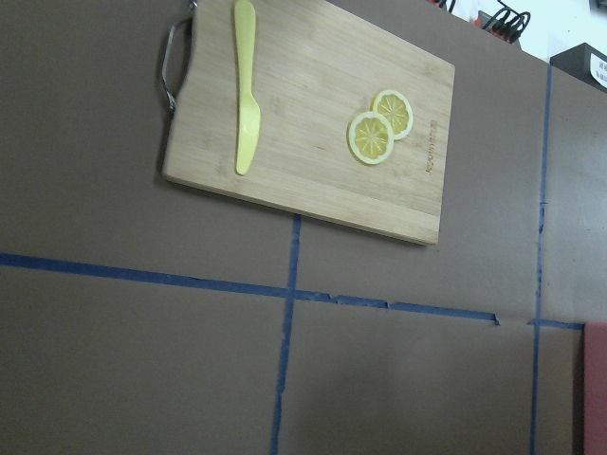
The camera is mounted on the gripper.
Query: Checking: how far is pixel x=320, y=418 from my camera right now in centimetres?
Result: 47.4 cm
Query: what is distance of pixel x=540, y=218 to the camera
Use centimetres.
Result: 65.7 cm
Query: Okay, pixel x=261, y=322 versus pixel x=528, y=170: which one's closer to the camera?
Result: pixel x=261, y=322
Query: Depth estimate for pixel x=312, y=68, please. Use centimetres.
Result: 48.3 cm
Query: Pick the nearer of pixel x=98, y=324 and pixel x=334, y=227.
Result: pixel x=98, y=324
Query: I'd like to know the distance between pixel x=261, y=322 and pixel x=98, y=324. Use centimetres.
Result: 15.2 cm
